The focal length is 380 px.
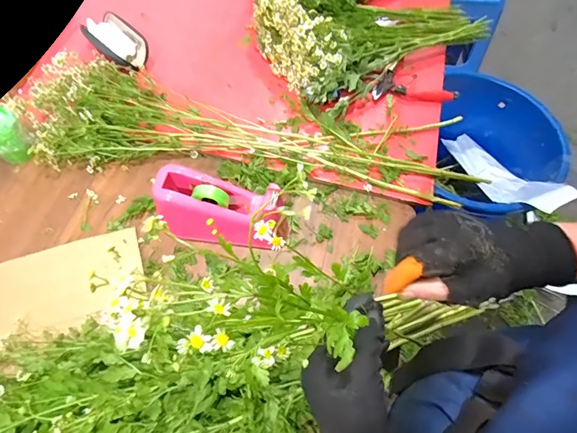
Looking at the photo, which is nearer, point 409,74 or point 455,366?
point 455,366

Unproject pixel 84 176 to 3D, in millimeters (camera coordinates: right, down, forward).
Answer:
(-369, -72, 679)

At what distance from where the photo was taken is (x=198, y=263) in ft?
1.984

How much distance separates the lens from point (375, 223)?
0.646 meters

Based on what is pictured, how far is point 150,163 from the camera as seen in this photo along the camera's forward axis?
69.1 cm

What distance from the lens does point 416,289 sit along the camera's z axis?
333 millimetres

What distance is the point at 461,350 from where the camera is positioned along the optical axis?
32.2cm

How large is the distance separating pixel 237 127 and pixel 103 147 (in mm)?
237

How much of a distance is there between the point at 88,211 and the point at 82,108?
18.2 cm

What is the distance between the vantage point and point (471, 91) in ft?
4.086

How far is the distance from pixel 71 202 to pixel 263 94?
0.416 m

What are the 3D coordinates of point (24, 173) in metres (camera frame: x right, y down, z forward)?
(-0.476, -0.077, 0.678)

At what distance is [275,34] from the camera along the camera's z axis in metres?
0.765

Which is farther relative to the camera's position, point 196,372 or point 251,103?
point 251,103

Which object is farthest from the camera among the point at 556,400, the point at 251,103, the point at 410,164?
the point at 251,103

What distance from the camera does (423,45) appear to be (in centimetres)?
82.3

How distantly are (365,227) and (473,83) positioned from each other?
875mm

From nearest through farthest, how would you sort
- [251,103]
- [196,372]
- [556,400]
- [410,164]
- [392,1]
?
[556,400]
[196,372]
[410,164]
[251,103]
[392,1]

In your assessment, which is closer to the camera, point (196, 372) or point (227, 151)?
point (196, 372)

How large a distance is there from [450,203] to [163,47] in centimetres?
68.0

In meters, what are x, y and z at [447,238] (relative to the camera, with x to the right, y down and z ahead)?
(0.132, 0.018, 0.313)

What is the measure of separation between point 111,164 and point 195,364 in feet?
1.364

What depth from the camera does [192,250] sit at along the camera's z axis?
2.011 feet
